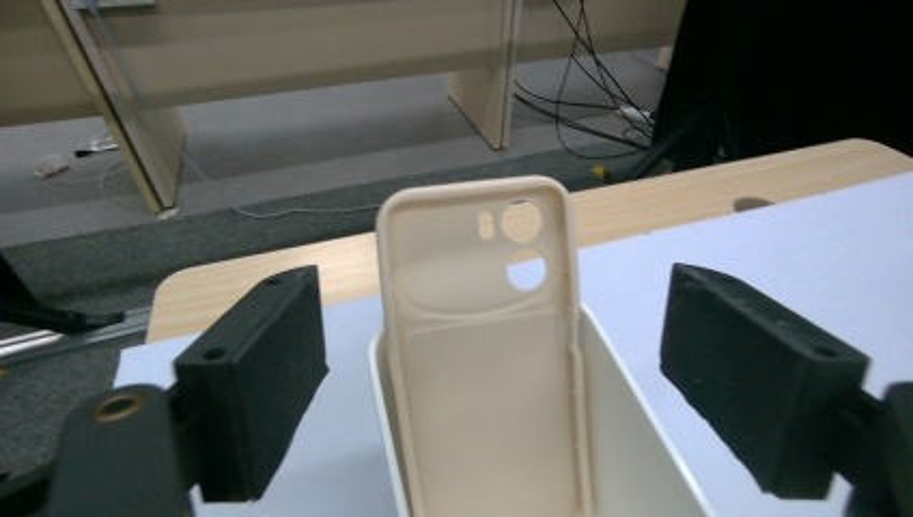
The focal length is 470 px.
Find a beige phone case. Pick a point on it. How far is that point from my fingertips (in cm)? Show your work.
Where the fingertips would meet: at (495, 290), depth ≈ 11.4 cm
Beige phone case: at (481, 326), depth ≈ 20.5 cm
Ahead = object depth - fingertip depth = 20.5 - 11.4 = 9.1 cm
Right of the fingertips ≈ 0.1 cm
Down from the fingertips ≈ 2.2 cm
Straight-line distance = sqrt(ahead^2 + right^2 + down^2) = sqrt(9.1^2 + 0.1^2 + 2.2^2) = 9.4 cm
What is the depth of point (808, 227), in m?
0.41
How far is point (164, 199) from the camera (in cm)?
154.6
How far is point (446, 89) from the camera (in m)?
2.18
